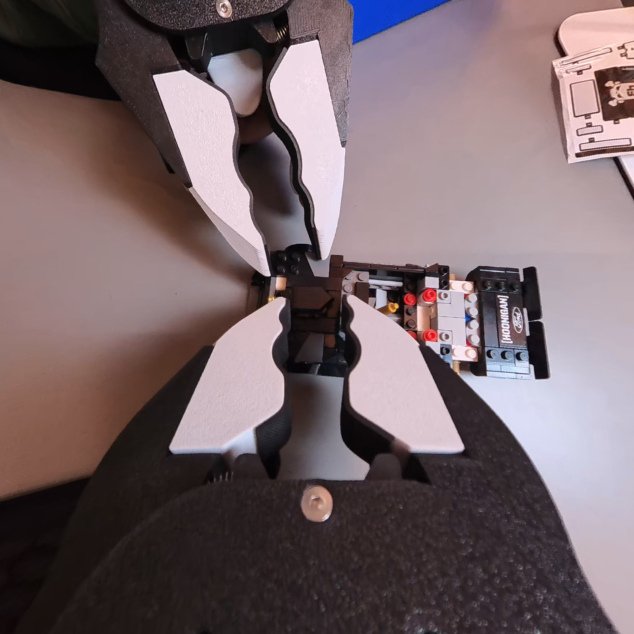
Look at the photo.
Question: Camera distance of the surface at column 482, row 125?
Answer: Its depth is about 21.5cm.

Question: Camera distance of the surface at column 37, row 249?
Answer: Its depth is about 18.8cm.

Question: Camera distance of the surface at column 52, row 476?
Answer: Its depth is about 15.5cm.

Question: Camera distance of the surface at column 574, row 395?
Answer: Its depth is about 16.7cm.

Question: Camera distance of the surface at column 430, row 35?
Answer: Its depth is about 23.7cm.

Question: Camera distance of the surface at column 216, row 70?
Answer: Its depth is about 12.4cm.

